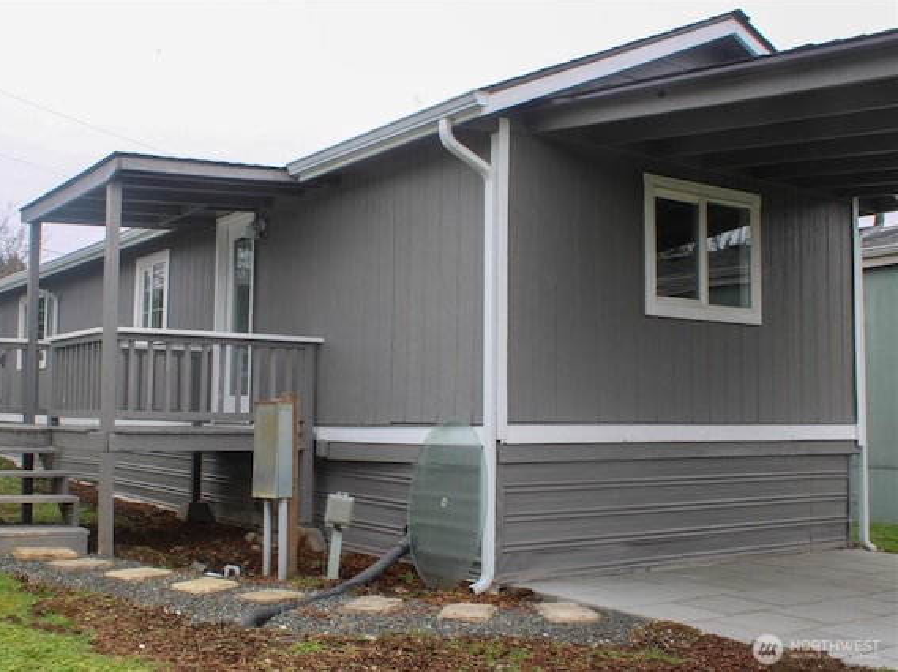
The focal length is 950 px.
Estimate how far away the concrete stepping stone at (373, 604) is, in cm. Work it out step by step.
Edges: (344, 604), (403, 604)
True span ≈ 32.8 cm
Span in pixels = 403 - 344 = 59 px
Depth = focal length * true span / span in pixels = 950 * 32.8 / 59 = 528.1 cm
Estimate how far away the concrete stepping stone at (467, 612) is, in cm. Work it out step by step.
Edges: (440, 611), (494, 613)
True span ≈ 29.3 cm
Span in pixels = sqrt((494 - 440)^2 + (613 - 611)^2) = 54 px
Depth = focal length * true span / span in pixels = 950 * 29.3 / 54 = 515.5 cm
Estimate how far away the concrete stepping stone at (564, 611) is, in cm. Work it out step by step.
Edges: (537, 613), (598, 613)
True span ≈ 33.1 cm
Span in pixels = 598 - 537 = 61 px
Depth = focal length * true span / span in pixels = 950 * 33.1 / 61 = 515.5 cm
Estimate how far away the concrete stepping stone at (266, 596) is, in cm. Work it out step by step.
Edges: (237, 595), (302, 595)
True span ≈ 37.3 cm
Span in pixels = 302 - 237 = 65 px
Depth = focal length * true span / span in pixels = 950 * 37.3 / 65 = 545.2 cm
